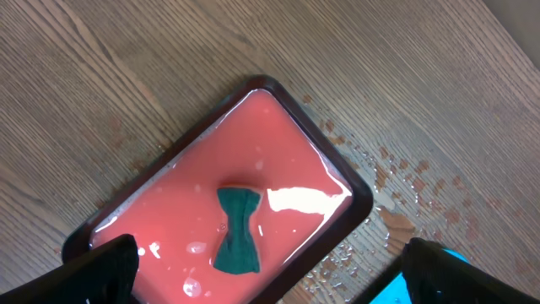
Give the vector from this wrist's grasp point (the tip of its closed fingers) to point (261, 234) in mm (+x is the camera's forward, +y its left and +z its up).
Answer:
(212, 9, -58)

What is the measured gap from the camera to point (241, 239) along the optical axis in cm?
28.0

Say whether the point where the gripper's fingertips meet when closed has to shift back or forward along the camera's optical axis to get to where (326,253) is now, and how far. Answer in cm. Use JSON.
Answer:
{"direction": "forward", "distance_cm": 19.0}

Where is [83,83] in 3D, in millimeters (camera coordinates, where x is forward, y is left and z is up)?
(294, 202, 75)

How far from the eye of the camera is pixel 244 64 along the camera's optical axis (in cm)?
31.1

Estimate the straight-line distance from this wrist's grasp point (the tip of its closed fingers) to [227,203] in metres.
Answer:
0.19

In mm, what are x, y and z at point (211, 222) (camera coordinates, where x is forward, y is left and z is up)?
(302, 65, -77)

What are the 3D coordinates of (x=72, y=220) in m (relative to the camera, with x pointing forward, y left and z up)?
(0.294, 0.214, -0.074)

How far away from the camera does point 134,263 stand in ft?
0.31

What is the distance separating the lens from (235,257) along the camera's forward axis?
11.03 inches

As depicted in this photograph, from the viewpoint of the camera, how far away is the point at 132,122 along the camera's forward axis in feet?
0.98

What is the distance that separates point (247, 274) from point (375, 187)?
0.18 m

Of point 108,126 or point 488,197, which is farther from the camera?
point 488,197

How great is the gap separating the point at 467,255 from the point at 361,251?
13.7 centimetres

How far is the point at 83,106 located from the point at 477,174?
18.50 inches

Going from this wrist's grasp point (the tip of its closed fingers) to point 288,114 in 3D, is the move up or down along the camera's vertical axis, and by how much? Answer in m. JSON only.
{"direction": "up", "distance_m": 0.076}

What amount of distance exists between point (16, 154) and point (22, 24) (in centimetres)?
13.8

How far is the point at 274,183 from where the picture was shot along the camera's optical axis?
308 mm

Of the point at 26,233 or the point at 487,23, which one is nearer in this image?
the point at 26,233

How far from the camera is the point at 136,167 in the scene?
300 millimetres

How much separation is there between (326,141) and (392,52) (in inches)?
5.46

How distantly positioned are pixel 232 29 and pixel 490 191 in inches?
14.61

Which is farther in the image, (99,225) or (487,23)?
(487,23)

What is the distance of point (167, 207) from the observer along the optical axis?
296mm

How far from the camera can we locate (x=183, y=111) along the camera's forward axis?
0.999ft
